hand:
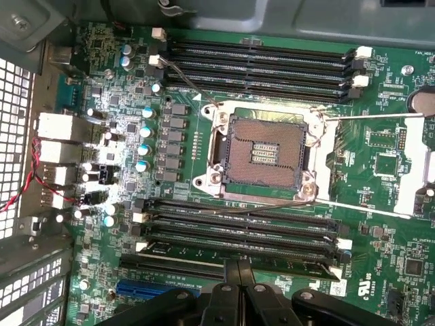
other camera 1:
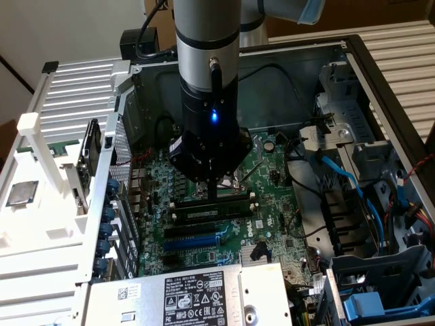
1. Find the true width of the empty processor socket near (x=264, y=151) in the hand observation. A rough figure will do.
~58 mm
